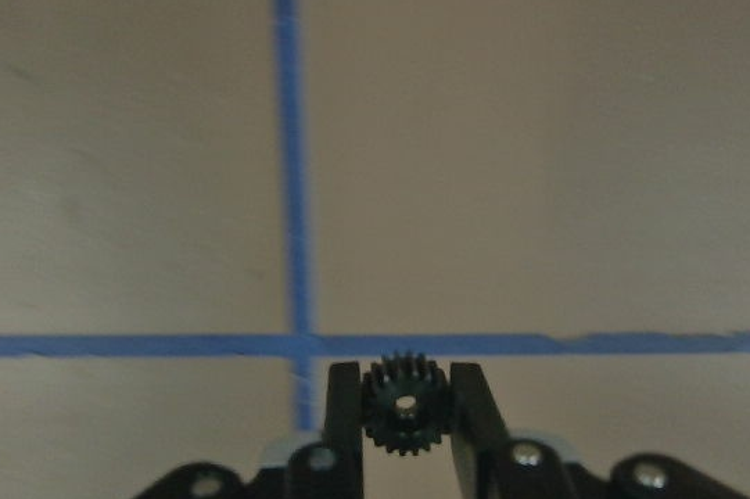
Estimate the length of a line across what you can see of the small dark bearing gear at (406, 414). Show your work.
Actual size ≈ 2.2 cm
Edges: (401, 356), (410, 452)
Apparent size = √((410 − 401)² + (452 − 356)²) = 96 px
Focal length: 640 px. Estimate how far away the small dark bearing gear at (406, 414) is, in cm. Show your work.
Depth = focal length × actual size / apparent size = 640 × 2.2 / 96 = 14.7 cm
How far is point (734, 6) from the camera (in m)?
0.27
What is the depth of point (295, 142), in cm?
26.9
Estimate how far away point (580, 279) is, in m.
0.28
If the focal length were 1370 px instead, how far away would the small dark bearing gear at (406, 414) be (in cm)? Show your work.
Depth = focal length × actual size / apparent size = 1370 × 2.2 / 96 = 31.4 cm
